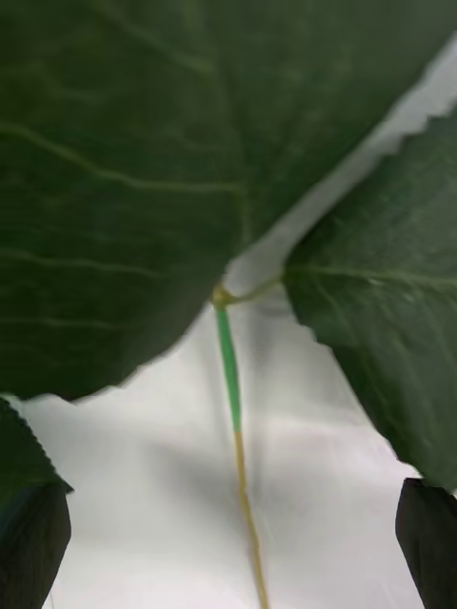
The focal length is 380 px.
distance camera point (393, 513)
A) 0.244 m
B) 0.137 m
B
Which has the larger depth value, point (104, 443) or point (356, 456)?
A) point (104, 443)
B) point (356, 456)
A
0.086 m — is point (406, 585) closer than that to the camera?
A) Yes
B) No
B
